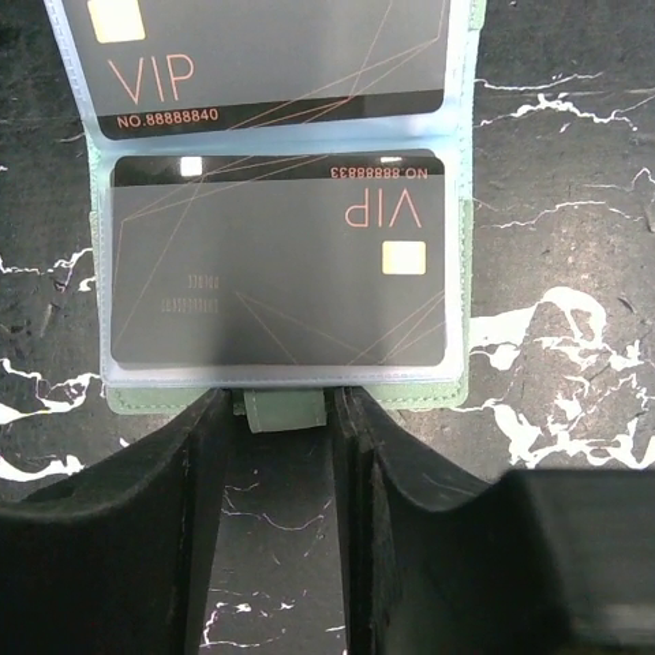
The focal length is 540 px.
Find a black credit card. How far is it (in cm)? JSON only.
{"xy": [302, 259], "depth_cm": 13.1}
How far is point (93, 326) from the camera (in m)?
0.154
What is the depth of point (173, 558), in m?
0.085
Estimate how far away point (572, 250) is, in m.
0.151
